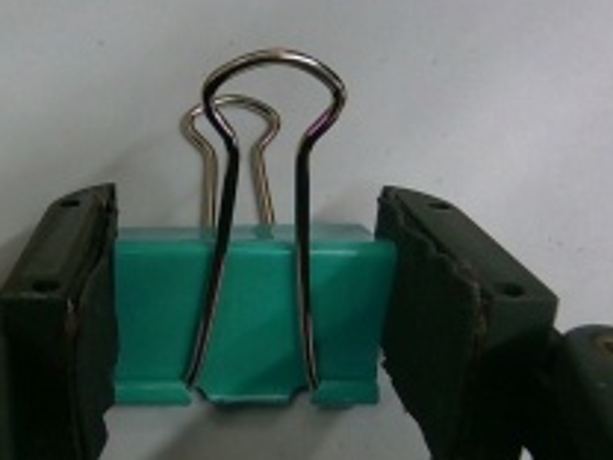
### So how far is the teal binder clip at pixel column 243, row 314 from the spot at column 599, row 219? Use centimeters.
Approx. 7.8 centimeters

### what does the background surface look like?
plain, light grey surface

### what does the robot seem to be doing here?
gripping a binder clip

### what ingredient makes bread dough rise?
yeast

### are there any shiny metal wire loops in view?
yes, there are two shiny wire loops.

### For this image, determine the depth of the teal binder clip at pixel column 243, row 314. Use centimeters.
Approx. 8.8 centimeters

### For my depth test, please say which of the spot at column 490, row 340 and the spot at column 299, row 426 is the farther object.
The spot at column 299, row 426

